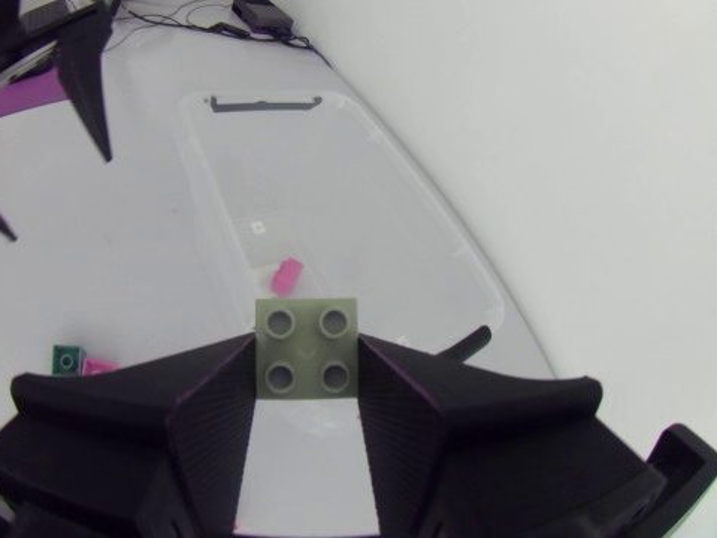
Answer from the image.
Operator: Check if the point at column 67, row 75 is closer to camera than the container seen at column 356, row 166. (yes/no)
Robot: Yes.
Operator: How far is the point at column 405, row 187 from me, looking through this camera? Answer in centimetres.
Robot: The point at column 405, row 187 sits about 30.5 cm away.
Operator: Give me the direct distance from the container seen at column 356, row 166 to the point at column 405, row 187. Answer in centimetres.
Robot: Around 6.6 cm, point to point.
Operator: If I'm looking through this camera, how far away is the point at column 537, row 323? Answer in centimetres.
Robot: 54.5 cm or so.
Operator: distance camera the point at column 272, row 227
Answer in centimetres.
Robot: I'd say 42.2 cm.
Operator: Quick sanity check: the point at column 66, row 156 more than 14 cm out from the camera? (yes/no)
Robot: Yes.
